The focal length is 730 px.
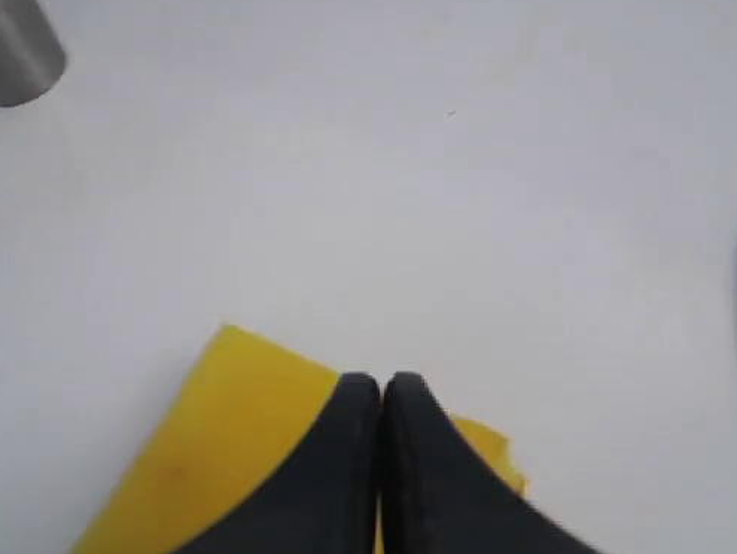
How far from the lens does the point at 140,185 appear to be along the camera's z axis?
1.409 ft

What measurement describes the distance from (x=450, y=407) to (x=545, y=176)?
132mm

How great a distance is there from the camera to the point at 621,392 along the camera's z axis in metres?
0.30

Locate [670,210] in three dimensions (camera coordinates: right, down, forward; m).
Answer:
(0.140, -0.031, 0.340)

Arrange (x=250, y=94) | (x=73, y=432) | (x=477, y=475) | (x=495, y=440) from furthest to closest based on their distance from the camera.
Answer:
(x=250, y=94) > (x=73, y=432) > (x=495, y=440) > (x=477, y=475)

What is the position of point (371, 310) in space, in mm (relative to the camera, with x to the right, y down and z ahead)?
(1, 16, 347)

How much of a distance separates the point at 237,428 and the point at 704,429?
0.586 ft

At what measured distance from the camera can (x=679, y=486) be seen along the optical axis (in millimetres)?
274

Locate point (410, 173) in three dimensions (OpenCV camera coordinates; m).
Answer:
(0.022, -0.055, 0.390)

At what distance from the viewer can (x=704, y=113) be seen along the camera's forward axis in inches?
14.46

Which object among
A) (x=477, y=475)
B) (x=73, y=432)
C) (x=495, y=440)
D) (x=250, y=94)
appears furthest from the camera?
(x=250, y=94)

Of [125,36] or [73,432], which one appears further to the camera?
[125,36]

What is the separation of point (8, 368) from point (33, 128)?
17.7cm

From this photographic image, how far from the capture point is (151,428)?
34.0 cm

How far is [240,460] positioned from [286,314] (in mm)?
95

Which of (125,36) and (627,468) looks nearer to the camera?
(627,468)

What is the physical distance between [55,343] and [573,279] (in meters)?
0.26

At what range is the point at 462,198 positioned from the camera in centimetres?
37.2

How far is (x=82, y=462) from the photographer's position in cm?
33.9

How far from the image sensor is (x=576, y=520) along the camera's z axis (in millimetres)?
275

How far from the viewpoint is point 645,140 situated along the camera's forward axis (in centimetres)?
36.6

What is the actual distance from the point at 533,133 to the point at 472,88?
51 mm

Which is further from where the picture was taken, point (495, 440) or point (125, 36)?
point (125, 36)
